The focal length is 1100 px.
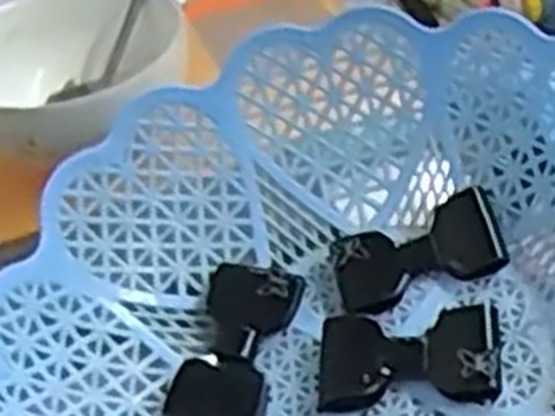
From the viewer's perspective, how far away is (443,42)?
0.43 metres

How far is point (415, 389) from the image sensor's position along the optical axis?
0.39 m

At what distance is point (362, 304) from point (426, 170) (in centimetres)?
6.2

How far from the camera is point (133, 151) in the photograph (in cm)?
43.8

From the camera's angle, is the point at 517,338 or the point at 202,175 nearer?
the point at 517,338

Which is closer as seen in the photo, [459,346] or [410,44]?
[459,346]

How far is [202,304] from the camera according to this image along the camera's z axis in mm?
444

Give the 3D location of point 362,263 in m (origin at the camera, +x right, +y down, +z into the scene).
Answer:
(0.033, 0.021, 0.430)

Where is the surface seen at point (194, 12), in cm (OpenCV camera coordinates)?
(-4.7, -11.1, 63.2)

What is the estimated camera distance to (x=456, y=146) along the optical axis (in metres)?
0.44

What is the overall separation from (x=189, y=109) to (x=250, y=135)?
27mm

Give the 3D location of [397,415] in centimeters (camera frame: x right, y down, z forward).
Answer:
(4.2, 7.3, 39.3)

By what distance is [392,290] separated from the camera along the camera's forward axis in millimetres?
423

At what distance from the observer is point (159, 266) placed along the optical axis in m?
0.44

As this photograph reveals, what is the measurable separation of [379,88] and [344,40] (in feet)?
0.08

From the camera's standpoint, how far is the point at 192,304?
0.44 meters

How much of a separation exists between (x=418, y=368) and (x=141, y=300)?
4.34 inches

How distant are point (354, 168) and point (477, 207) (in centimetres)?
5.5

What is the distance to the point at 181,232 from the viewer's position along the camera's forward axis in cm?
44.8

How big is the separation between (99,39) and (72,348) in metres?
0.20

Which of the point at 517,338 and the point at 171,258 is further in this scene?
the point at 171,258
